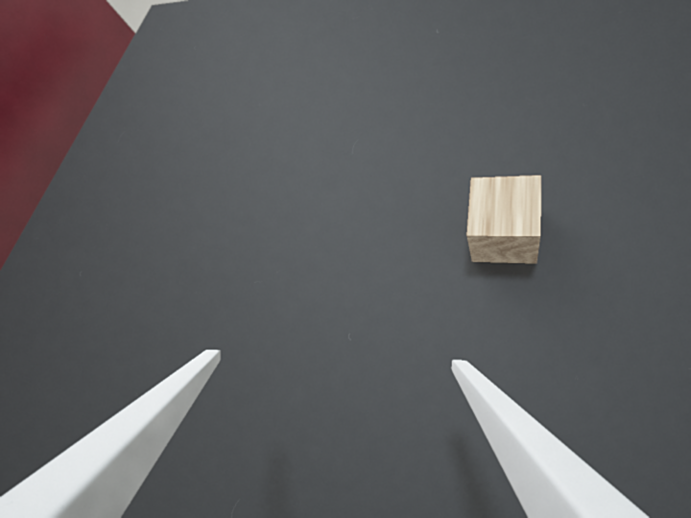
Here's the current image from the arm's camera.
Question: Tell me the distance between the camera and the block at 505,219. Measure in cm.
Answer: 22.9 cm

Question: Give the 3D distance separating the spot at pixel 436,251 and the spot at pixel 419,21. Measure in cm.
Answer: 20.7 cm

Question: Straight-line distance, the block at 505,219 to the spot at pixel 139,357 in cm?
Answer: 26.3 cm

